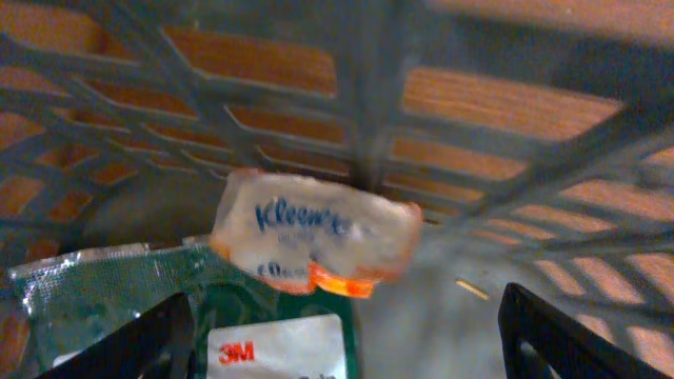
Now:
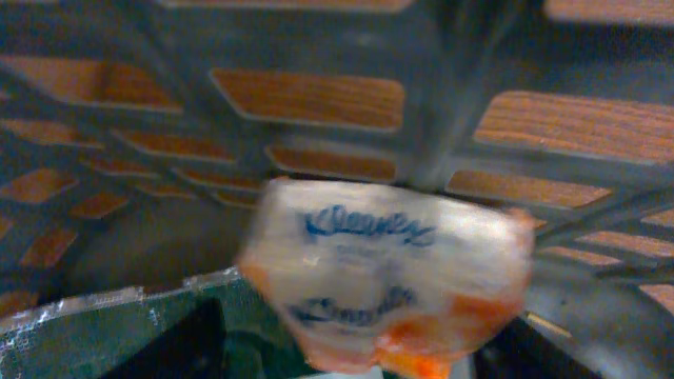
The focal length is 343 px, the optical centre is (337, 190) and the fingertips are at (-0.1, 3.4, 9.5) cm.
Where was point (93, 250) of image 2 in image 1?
[105, 210]
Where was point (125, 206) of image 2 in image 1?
[135, 175]
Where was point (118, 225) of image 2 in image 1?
[127, 191]
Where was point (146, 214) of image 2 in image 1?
[153, 182]
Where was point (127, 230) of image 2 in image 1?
[135, 194]
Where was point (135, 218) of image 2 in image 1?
[143, 185]
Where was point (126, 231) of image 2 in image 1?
[134, 195]
